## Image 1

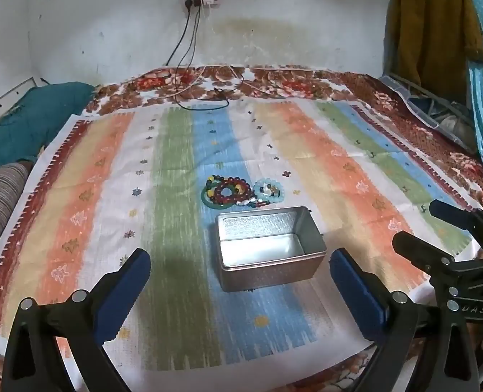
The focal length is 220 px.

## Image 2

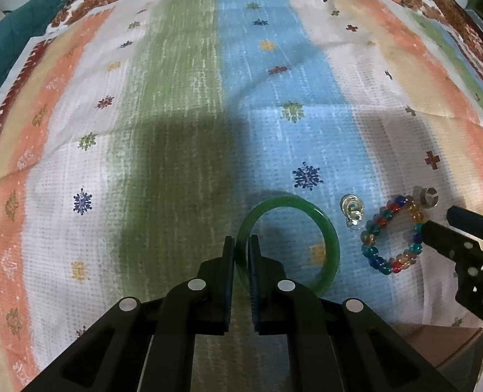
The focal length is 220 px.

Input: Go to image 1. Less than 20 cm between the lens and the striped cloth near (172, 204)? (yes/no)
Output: no
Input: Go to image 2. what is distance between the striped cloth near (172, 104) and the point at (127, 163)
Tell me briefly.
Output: I'd say 6.9 cm.
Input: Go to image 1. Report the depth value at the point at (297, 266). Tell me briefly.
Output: Maybe 27.8 cm.
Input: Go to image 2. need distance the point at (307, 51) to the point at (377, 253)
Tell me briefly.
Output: Close to 22.3 cm.
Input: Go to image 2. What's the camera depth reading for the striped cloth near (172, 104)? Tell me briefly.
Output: Estimated at 18.5 cm.
